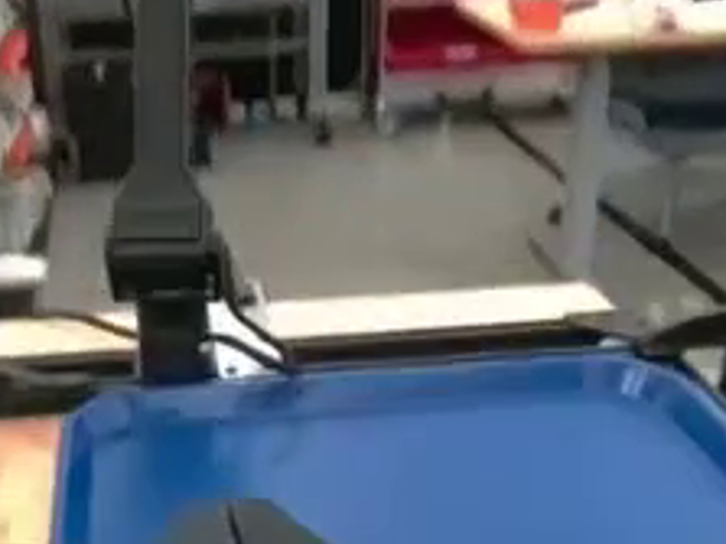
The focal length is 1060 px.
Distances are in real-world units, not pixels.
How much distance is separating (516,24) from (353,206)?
1152 mm

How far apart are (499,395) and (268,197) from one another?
296.7 centimetres

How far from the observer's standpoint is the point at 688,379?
2.539ft

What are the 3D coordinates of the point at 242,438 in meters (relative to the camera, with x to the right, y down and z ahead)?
(-0.084, 0.115, 0.729)

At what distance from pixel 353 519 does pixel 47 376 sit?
0.865ft

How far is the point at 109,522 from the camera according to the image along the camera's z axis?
0.628m

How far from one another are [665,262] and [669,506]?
2.640 metres

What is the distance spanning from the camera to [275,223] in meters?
3.465

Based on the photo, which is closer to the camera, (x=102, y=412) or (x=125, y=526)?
(x=125, y=526)

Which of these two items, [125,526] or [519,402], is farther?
[519,402]

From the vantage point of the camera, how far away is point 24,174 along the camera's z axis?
118.25 inches

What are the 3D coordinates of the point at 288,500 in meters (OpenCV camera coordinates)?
(-0.048, 0.143, 0.661)

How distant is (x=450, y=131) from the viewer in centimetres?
438.4

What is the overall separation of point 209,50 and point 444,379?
3.574 metres

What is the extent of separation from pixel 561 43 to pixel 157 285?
6.060 ft

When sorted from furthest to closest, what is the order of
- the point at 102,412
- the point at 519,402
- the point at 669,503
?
the point at 519,402
the point at 102,412
the point at 669,503

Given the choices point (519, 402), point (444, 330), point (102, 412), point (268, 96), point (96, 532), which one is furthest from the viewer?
point (268, 96)

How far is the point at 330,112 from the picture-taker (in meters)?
4.423

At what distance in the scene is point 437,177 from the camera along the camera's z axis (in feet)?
12.697

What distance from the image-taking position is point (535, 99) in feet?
15.514

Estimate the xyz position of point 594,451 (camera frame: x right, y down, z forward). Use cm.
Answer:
(14.5, 11.8, 72.8)

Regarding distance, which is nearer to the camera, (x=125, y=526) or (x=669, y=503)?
(x=125, y=526)

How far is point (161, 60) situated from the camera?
73.3 cm
